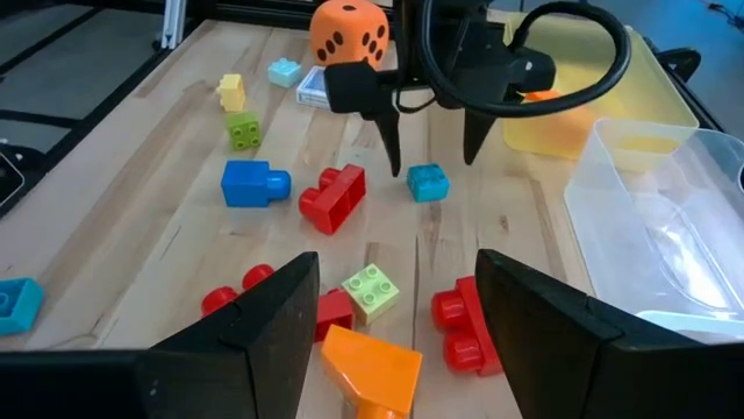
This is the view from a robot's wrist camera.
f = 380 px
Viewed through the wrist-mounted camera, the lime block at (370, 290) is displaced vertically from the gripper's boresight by 0.101 m down.
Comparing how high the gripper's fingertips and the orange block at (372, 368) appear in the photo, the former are higher.
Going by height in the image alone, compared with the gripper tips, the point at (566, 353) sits lower.
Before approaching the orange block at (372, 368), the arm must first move 0.009 m to the left and 0.118 m down.
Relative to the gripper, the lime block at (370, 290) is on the left.
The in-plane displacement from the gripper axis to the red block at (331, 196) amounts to 0.044 m to the left and 0.050 m down.
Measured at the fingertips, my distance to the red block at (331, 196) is 0.225 m.
